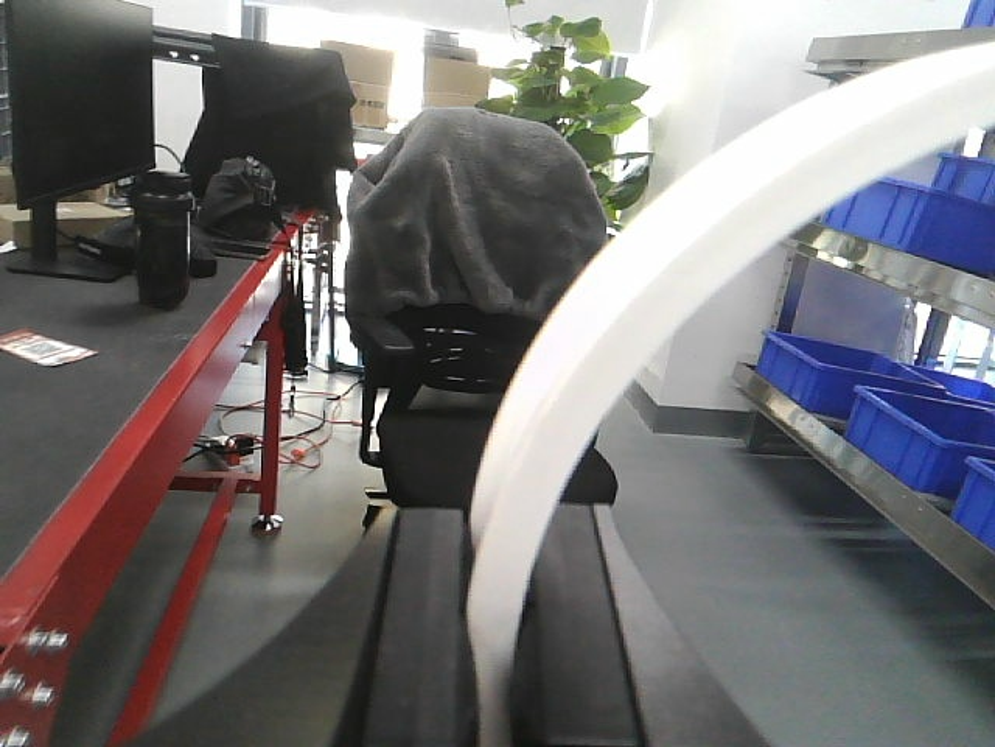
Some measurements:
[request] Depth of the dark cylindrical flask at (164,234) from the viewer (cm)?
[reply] 117.2cm
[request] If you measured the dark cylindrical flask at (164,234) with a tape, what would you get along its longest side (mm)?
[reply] 210mm
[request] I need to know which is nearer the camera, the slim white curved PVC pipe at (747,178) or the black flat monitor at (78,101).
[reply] the slim white curved PVC pipe
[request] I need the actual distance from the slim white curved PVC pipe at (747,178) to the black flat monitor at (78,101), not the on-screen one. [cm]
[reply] 138.3cm
